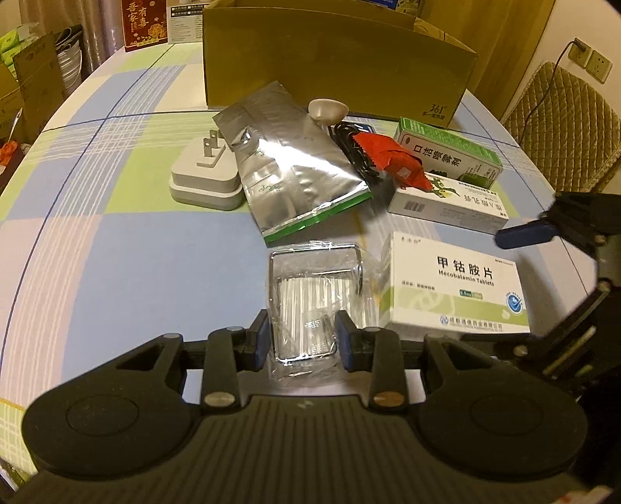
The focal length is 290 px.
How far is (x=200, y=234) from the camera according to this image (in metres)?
0.207

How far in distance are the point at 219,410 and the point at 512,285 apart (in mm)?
224

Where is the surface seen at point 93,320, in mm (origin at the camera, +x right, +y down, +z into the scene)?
(-143, 50, 153)

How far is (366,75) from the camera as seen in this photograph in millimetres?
294

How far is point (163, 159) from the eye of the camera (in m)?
0.252

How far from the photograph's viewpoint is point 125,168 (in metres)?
0.239

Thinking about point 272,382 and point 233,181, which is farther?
point 233,181

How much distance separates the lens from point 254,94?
10.16 inches

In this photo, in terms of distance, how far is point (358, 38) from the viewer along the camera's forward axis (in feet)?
0.828

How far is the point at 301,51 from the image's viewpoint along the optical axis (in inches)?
10.44

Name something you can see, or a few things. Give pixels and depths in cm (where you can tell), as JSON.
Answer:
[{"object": "silver pouch", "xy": [295, 175], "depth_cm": 20.2}, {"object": "red packet", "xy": [392, 159], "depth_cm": 20.5}, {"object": "green box", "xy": [446, 151], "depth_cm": 24.0}, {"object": "open cardboard box", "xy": [338, 58], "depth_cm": 27.4}, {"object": "long white box", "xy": [450, 202], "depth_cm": 22.9}, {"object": "padded chair", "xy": [563, 128]}]

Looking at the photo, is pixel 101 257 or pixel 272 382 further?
pixel 101 257

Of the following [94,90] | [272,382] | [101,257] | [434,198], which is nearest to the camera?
[272,382]

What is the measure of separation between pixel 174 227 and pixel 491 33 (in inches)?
39.83

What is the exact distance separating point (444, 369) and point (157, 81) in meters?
0.485

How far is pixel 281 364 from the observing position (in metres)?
0.140

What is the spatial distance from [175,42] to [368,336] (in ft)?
2.169

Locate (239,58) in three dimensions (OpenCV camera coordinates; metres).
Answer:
(-0.073, -0.208, 0.265)
